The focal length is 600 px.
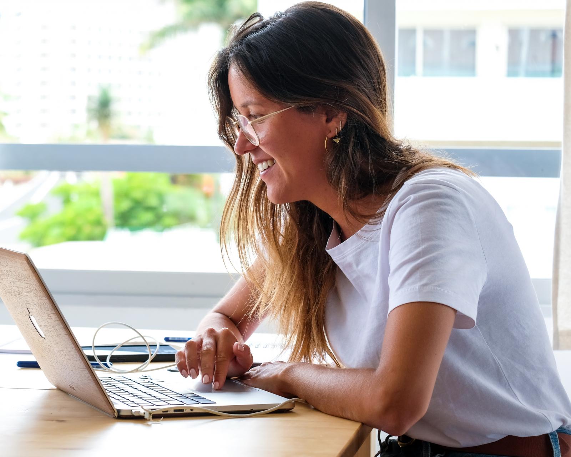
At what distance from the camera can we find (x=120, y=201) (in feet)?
27.3

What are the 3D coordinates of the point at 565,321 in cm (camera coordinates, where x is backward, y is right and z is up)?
(-198, 92, -30)

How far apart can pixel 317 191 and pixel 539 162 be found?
3.97 ft

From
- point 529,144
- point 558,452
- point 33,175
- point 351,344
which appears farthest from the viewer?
point 33,175

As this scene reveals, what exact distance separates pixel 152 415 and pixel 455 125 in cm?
172

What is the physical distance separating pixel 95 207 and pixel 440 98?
17.5ft

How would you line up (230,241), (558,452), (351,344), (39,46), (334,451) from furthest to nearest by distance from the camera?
1. (39,46)
2. (230,241)
3. (351,344)
4. (558,452)
5. (334,451)

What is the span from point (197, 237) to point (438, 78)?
129 cm

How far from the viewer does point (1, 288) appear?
1.03 m

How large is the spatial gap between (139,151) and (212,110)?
83 cm

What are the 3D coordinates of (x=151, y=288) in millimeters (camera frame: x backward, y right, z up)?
(-2393, -532, -239)

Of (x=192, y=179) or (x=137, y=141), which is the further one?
(x=192, y=179)

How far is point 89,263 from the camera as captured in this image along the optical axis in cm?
257

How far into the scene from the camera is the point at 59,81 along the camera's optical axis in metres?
2.67

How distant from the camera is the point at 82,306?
94.2 inches

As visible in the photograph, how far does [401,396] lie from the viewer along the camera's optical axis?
0.85m

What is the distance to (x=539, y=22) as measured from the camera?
220cm

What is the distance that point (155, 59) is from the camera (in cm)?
256

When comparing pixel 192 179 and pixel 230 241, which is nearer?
pixel 230 241

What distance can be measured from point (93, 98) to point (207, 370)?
2.09 m

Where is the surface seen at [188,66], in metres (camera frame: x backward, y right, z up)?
(-2.58, -0.41, 0.69)

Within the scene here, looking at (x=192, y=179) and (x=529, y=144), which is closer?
(x=529, y=144)

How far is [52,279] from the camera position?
2428mm
